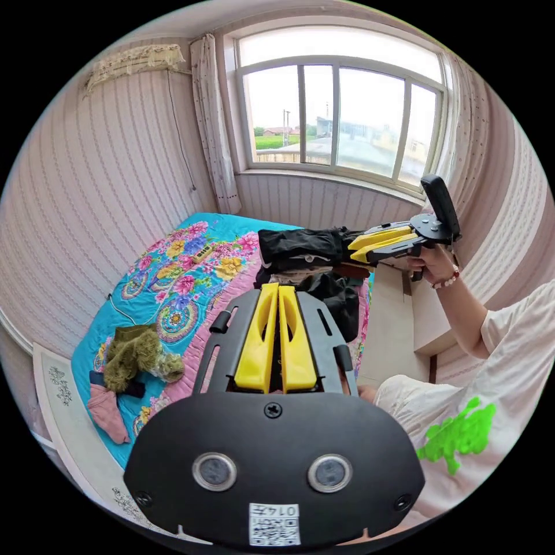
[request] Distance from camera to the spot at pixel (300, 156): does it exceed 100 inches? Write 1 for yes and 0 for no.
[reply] 0
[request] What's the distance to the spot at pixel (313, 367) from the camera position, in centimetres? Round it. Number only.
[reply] 7
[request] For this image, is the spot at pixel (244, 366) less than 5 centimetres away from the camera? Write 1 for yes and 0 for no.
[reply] 0
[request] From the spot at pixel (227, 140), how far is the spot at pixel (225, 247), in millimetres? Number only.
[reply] 1236
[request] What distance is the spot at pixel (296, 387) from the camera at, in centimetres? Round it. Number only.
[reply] 6
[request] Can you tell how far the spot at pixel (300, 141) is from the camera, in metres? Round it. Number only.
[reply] 1.26
